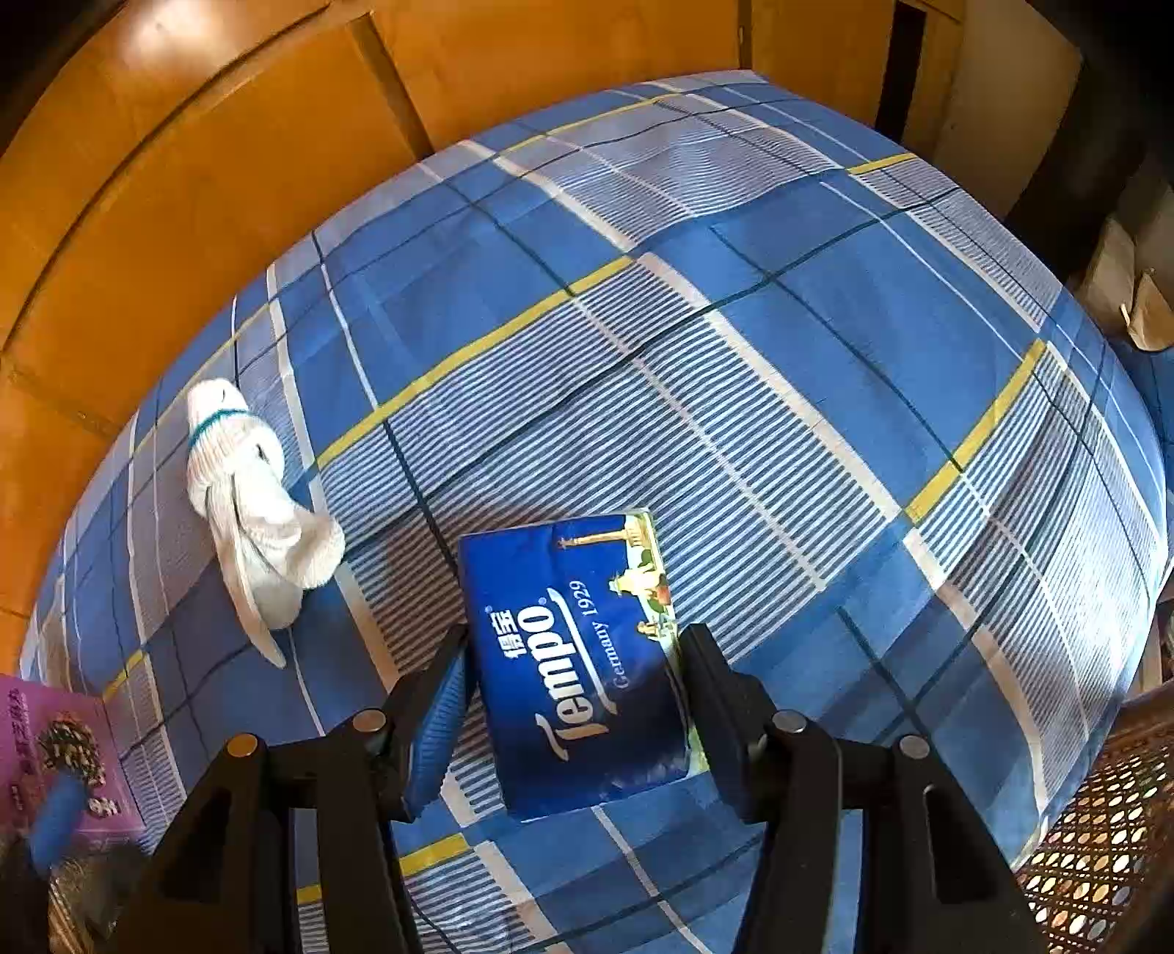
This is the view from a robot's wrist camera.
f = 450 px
Q: Can the hand, opened 10 cm, get around the blue Tempo tissue pack? Answer yes or no.
A: yes
Q: Can you see whether the bed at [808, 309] or the blue Tempo tissue pack is farther from the camera?
A: bed
